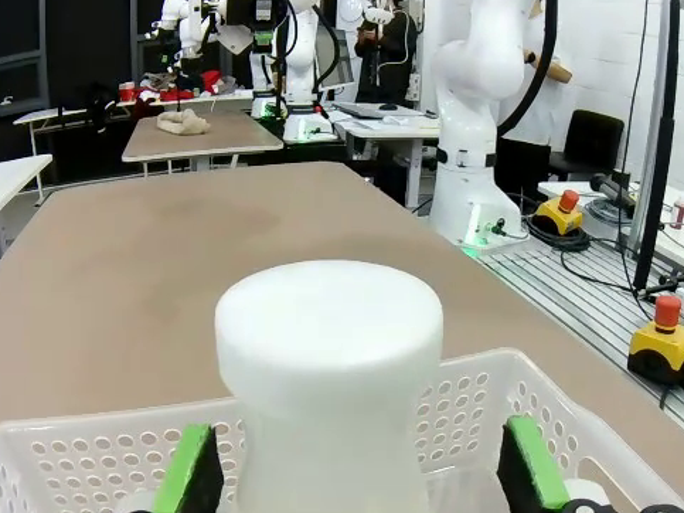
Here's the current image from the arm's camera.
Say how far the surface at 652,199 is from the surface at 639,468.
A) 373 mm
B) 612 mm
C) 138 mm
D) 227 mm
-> B)
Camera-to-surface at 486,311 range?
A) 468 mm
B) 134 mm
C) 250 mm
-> A)
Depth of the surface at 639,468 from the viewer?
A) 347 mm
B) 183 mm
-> B)
